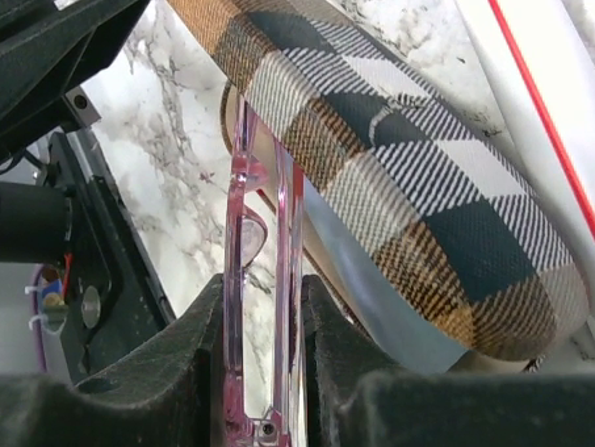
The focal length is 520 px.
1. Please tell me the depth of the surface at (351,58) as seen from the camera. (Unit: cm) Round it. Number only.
12
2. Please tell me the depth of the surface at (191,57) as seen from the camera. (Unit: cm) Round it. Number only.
31
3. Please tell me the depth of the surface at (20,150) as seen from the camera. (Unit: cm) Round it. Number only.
20
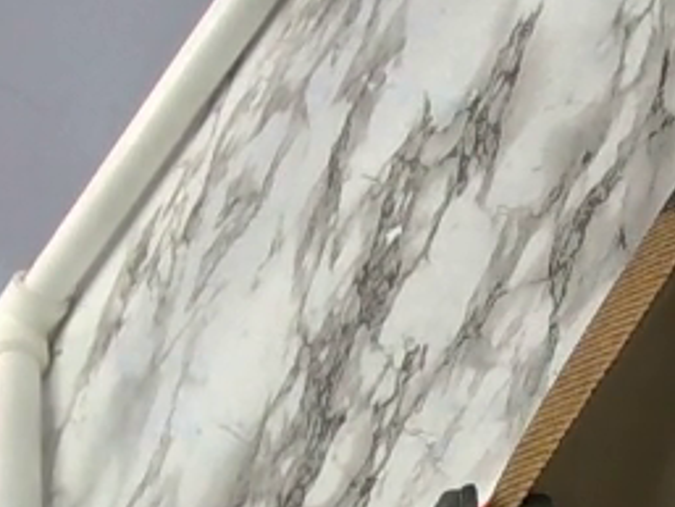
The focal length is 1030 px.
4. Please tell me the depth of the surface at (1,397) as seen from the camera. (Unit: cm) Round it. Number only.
57
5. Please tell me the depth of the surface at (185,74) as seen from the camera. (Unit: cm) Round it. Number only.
57
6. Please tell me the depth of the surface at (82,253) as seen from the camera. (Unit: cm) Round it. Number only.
61
